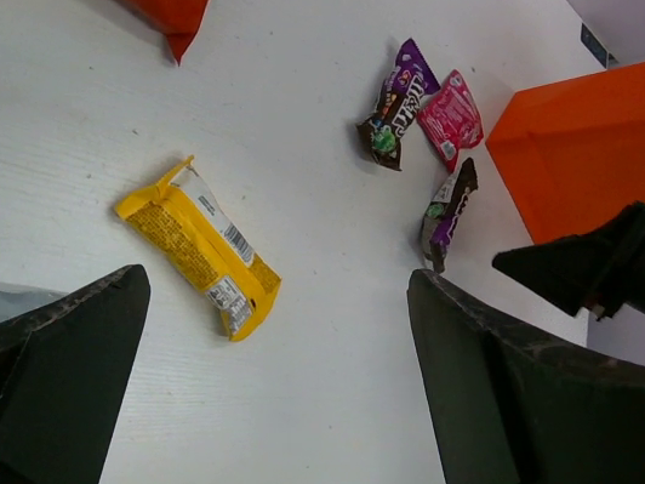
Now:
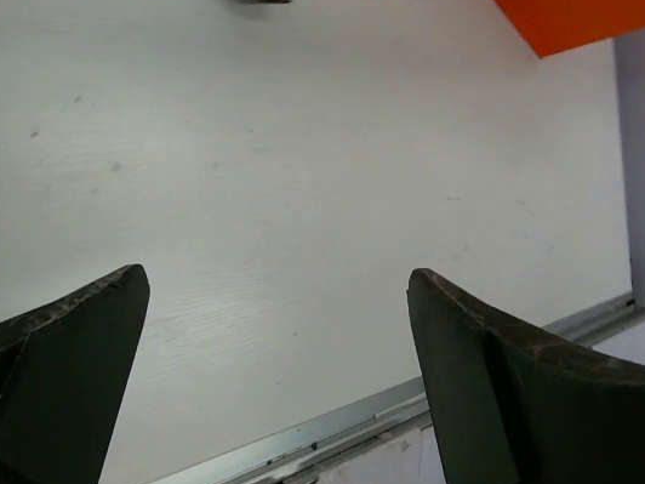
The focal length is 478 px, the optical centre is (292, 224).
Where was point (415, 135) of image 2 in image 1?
hidden
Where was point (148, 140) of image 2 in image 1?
[278, 240]
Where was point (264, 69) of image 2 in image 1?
[364, 210]
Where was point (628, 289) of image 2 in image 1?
hidden
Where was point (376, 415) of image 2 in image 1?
out of view
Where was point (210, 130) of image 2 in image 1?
[318, 245]
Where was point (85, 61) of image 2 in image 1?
[256, 172]
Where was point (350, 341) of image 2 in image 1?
[367, 446]
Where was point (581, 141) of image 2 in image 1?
[561, 326]
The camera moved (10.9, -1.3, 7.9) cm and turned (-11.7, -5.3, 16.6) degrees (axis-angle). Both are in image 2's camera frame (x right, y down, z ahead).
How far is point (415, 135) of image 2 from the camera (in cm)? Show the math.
In image 1: hidden, so can't triangulate
Estimated depth ≈ 43.0 cm
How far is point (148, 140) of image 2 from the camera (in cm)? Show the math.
In image 1: (278, 240)
Lens distortion: small
Corrected for the turn = (278, 240) rotated by (11.7, 5.3, -16.6) degrees = (313, 140)
Shift in x = 313 - 148 = 165 px
Pixels from centre = 313 - 292 = 21 px
Depth = (focal length × move right - pixels from centre × move ahead) / shift = (478 × 10.9 - 21 × 7.9) / 165 = (5210.2 - 165.9) / 165 = 5044.3 / 165 = 30.6 cm
